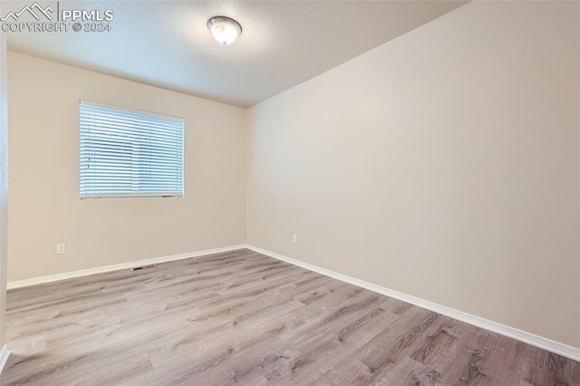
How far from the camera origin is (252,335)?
6.15 feet

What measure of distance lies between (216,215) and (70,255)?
1.92m

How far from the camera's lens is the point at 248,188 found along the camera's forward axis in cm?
463

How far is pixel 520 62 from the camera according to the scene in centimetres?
181

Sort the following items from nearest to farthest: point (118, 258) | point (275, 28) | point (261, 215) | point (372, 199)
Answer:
point (275, 28), point (372, 199), point (118, 258), point (261, 215)

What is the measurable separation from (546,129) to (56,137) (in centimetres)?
468

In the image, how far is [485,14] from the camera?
1.96 m

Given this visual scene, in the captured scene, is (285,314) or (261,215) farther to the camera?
(261,215)

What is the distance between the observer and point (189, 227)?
3998 mm

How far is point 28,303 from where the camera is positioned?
7.68 feet

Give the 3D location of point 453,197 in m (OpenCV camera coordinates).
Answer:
(1.41, 0.04, 2.15)

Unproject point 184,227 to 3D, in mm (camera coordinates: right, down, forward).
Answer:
(-1669, 551, 3943)

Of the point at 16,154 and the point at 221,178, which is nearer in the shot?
the point at 16,154

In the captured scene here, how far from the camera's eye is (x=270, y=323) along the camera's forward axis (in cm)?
204

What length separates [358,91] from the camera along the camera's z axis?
9.32 feet

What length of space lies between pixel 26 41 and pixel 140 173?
1710 millimetres

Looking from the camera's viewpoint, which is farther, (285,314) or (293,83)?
(293,83)

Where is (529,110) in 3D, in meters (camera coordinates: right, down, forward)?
(1.71, -0.59, 1.78)

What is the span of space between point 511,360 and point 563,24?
7.31 ft

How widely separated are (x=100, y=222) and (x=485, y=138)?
4285 mm

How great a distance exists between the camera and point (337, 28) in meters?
2.33

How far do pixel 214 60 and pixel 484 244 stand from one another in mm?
3210

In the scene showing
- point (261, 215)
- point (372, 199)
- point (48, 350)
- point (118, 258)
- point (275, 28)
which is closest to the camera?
point (48, 350)
